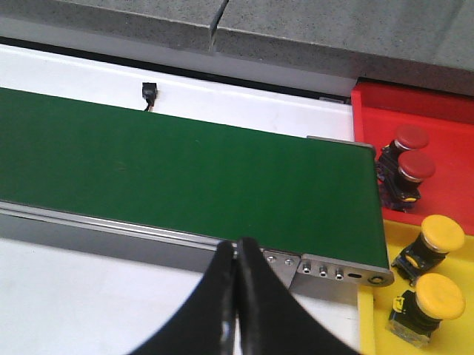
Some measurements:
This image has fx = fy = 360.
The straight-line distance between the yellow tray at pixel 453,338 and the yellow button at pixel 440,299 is 9.0 cm.
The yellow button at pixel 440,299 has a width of 3.7 cm.
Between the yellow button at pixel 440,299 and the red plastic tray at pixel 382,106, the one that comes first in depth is the yellow button.
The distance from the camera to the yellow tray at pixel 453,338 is 34.5 cm.
